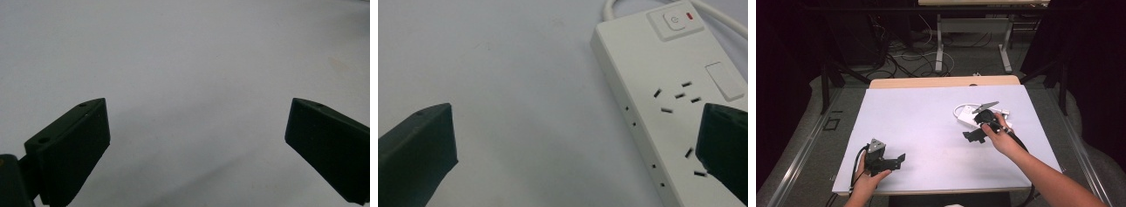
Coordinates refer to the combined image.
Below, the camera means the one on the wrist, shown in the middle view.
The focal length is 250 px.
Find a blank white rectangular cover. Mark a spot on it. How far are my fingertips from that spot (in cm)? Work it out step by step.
Where the fingertips would meet: at (571, 110), depth ~ 11.2 cm
Blank white rectangular cover: at (724, 80), depth ~ 17.4 cm
Ahead = object depth - fingertip depth = 17.4 - 11.2 = 6.2 cm
Right of the fingertips ~ 11.2 cm
Down from the fingertips ~ -1.7 cm
Straight-line distance = sqrt(ahead**2 + right**2 + down**2) = sqrt(6.2**2 + 11.2**2 + (-1.7)**2) = 12.9 cm
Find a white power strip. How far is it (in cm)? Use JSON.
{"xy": [676, 107], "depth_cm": 16.8}
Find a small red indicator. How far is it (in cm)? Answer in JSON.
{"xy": [689, 15], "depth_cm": 19.6}
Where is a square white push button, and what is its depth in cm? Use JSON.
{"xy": [673, 21], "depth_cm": 19.3}
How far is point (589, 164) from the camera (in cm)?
17.7
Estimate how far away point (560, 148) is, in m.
0.181
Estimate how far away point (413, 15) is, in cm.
22.9
